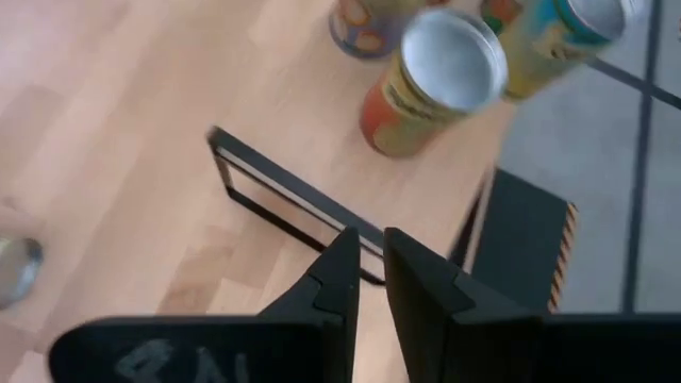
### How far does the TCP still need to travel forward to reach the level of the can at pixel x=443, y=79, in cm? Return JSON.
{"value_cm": 12.0}

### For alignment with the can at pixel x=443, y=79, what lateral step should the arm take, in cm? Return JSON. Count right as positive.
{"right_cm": 5.1}

